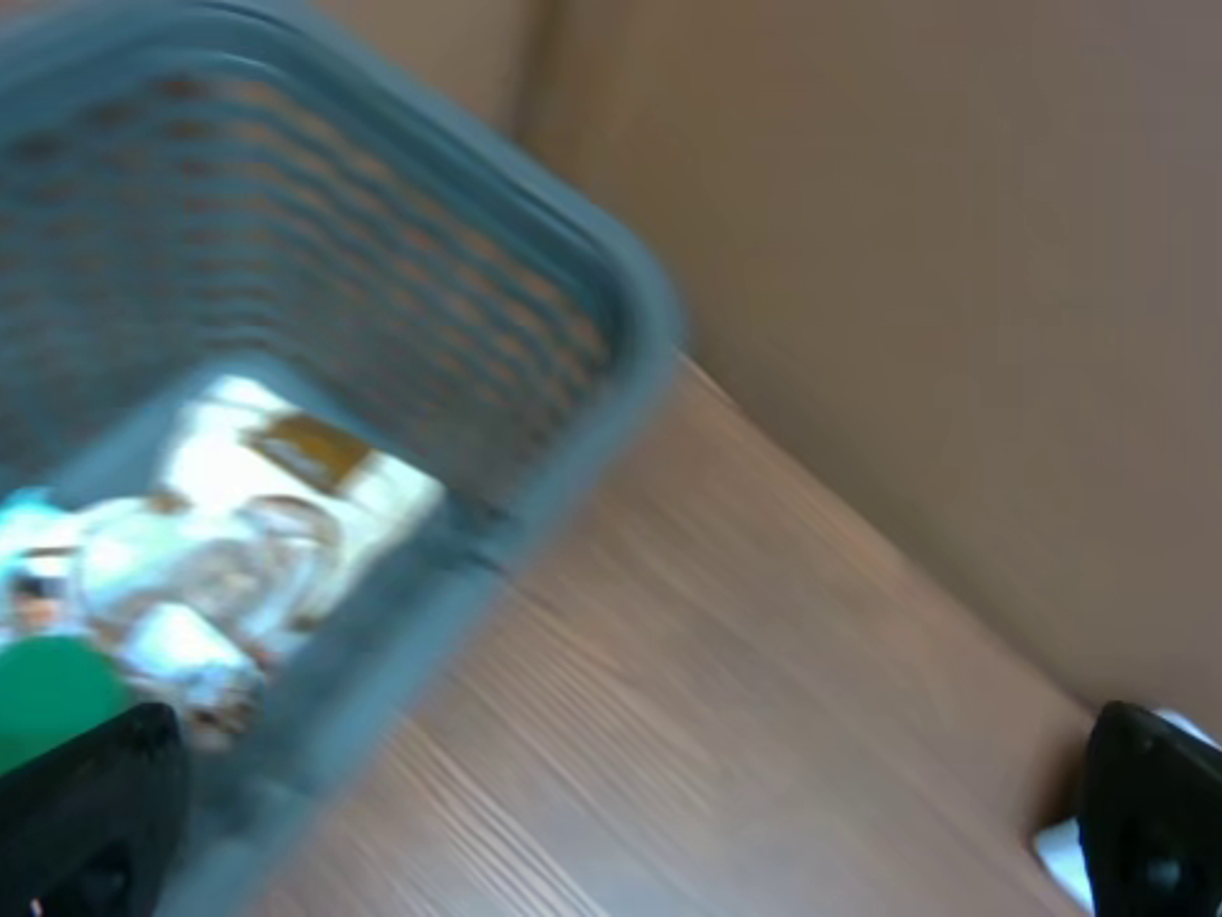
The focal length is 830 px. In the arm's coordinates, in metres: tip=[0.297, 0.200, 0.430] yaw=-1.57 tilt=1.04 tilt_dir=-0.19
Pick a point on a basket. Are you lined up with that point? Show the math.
Basket: pixel (146, 199)
Going straight down, the gripper lands: below the picture
Gap right in the picture ≈ -0.159 m
Gap up in the picture ≈ 0.312 m
Picture right, in the arm's axes = (cos(yaw), sin(yaw)) = (cos(-1.57), sin(-1.57)) = (0.001, -1.000)
Picture up, in the arm's axes = (-sin(yaw), cos(yaw)) = (1.000, 0.001)
Move = gap right × picture right + gap up × picture up = -0.159 × (0.001, -1.000) + 0.312 × (1.000, 0.001) = (0.312, 0.159) m
Target = tip + move = (0.297, 0.200) + (0.312, 0.159) = (0.609, 0.359) m
Distance to move = √(0.312² + 0.159²) = 0.350 m
Lined up (within 0.02 m)? 0.350 ≥ 0.02, so no
